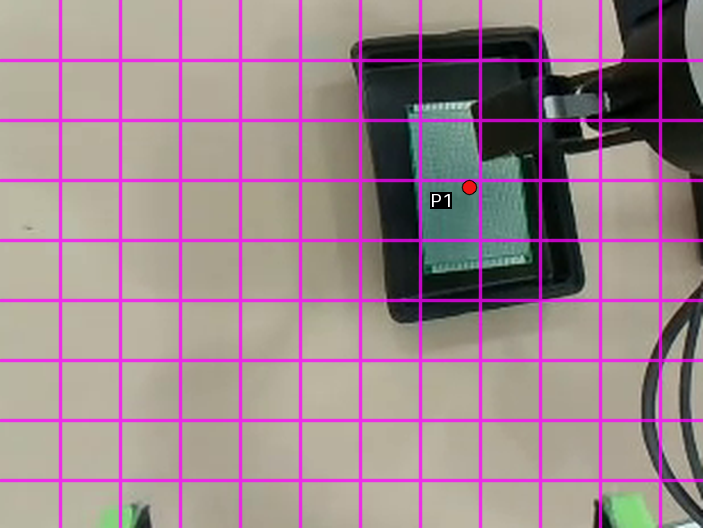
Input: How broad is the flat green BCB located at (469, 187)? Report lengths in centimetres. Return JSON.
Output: {"estimate_cm": 7.8}
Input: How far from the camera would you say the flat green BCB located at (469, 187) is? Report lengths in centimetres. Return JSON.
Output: {"estimate_cm": 57.1}
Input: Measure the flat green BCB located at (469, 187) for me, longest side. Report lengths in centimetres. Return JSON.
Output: {"estimate_cm": 11.8}
